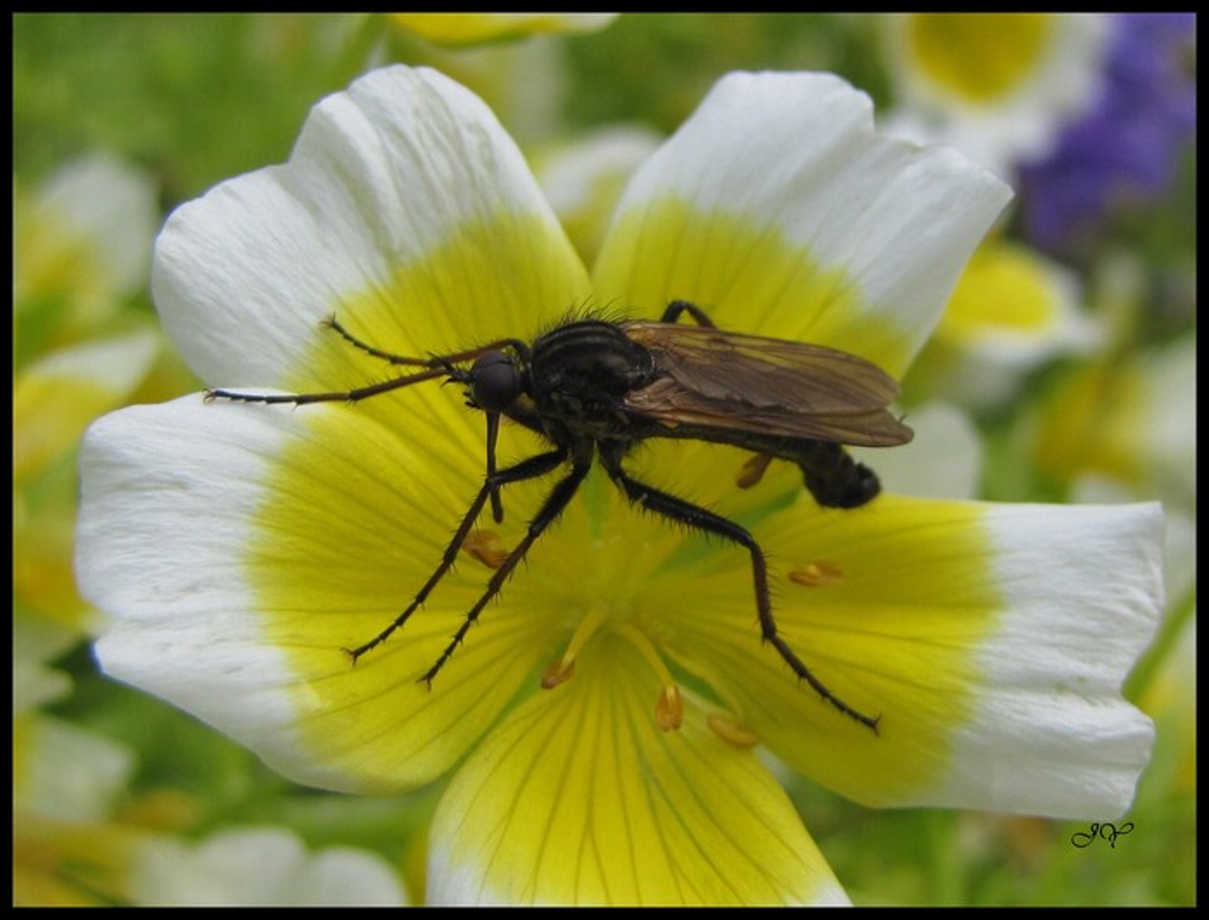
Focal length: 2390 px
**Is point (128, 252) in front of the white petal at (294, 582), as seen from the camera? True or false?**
false

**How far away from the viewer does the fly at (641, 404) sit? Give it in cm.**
6.9 cm

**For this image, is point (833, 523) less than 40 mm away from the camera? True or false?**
false

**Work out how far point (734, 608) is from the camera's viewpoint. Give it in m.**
0.073 m

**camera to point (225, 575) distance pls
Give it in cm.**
6.4 cm

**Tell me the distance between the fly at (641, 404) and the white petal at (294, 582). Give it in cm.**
1.1 cm

